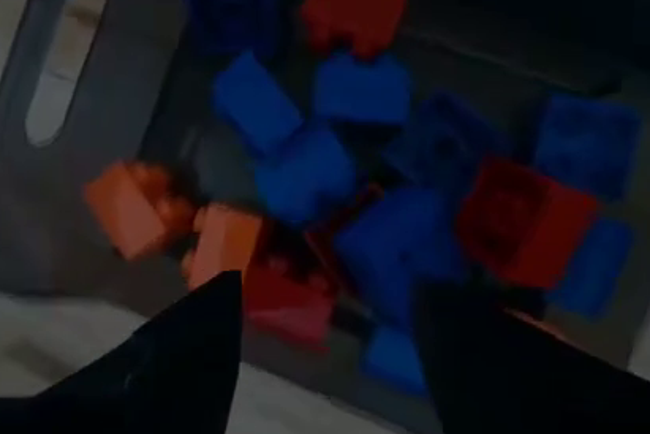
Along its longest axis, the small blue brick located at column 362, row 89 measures 3.2 cm.
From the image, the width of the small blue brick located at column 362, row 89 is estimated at 2.1 cm.
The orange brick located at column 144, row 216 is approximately 2.9 cm in width.
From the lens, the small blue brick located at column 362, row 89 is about 17.3 cm away.
